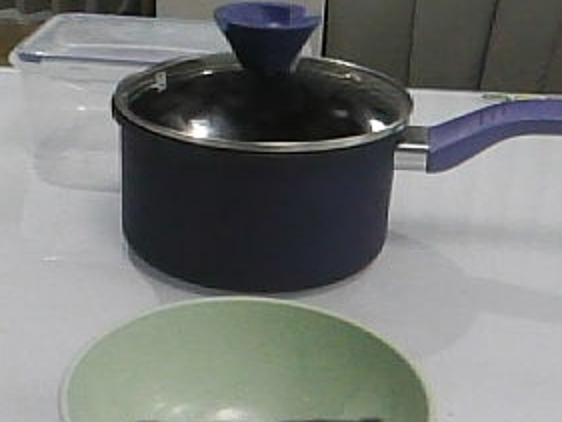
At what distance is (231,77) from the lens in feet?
1.876

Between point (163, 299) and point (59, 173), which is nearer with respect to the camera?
point (163, 299)

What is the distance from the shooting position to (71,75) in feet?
2.232

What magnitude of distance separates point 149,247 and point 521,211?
0.267m

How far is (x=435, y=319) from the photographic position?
0.532 metres

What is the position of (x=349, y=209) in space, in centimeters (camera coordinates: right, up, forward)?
(3.7, 0.1, 53.6)

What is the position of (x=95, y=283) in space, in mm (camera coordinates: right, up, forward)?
(-104, -40, 544)

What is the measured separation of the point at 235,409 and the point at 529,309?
0.675 ft

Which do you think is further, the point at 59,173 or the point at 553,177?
the point at 553,177

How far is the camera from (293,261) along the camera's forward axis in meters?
0.531

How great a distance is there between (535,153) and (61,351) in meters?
0.444

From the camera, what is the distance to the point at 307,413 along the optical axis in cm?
41.2

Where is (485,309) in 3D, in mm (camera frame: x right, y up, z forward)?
(112, -54, 545)

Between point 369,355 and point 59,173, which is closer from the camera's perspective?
point 369,355

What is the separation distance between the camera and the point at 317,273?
1.779ft

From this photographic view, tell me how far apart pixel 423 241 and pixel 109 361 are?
28.3 cm

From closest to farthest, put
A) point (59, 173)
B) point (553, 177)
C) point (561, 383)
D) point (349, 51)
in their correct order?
point (561, 383) < point (59, 173) < point (553, 177) < point (349, 51)

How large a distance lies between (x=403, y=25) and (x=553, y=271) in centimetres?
115.8

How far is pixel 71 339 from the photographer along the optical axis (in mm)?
488

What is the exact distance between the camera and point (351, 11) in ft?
5.457

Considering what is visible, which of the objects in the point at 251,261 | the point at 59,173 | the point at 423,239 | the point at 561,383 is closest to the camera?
the point at 561,383

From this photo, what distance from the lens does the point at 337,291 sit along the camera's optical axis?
0.552 m

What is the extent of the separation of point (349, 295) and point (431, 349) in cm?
6.4
